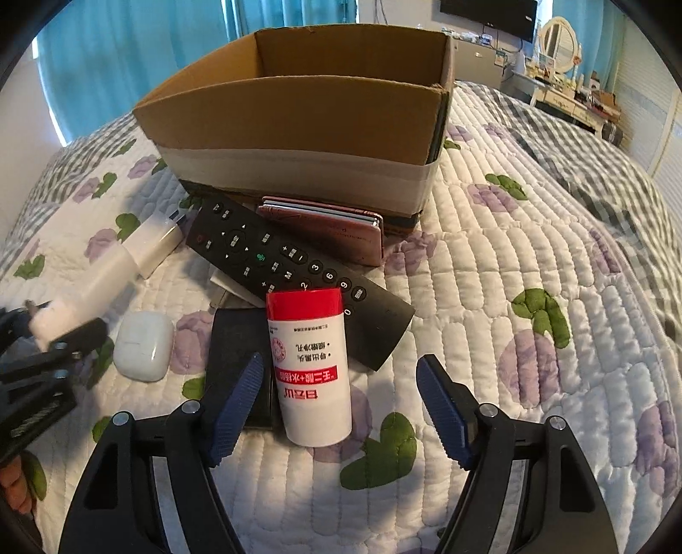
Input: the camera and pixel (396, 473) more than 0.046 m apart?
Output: yes
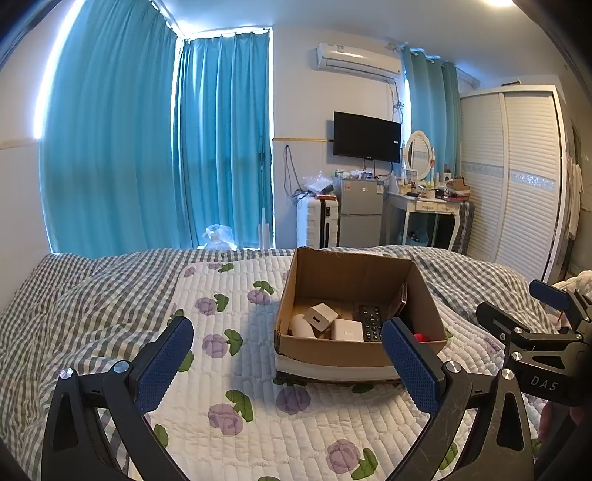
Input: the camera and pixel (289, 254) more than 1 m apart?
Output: no
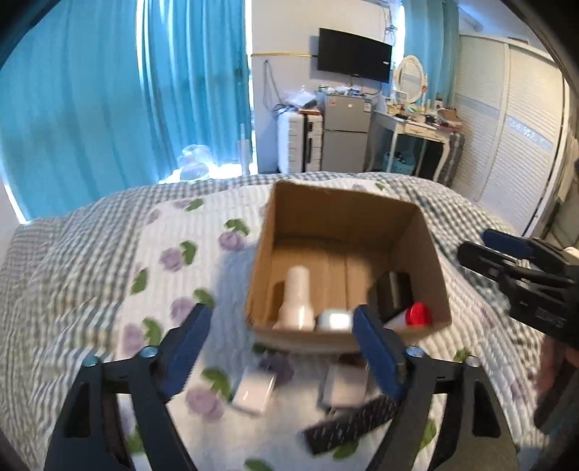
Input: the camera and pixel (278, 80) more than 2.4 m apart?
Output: no
